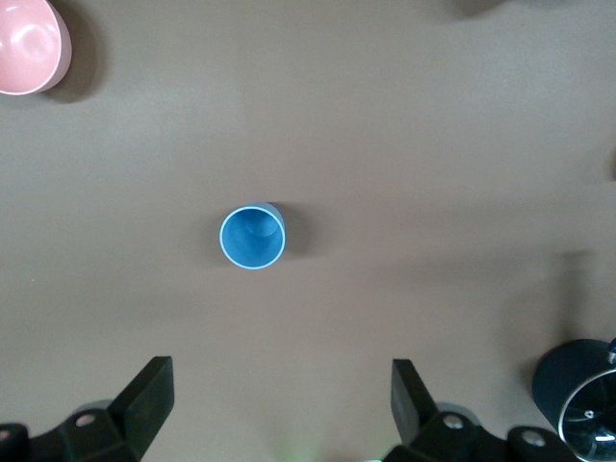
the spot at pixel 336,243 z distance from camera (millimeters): 557
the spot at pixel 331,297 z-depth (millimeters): 578
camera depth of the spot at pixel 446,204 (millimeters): 538
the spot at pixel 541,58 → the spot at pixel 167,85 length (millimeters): 503
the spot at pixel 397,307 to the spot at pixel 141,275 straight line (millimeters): 403
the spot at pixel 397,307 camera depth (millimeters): 580
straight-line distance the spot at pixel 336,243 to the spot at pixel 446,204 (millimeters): 169
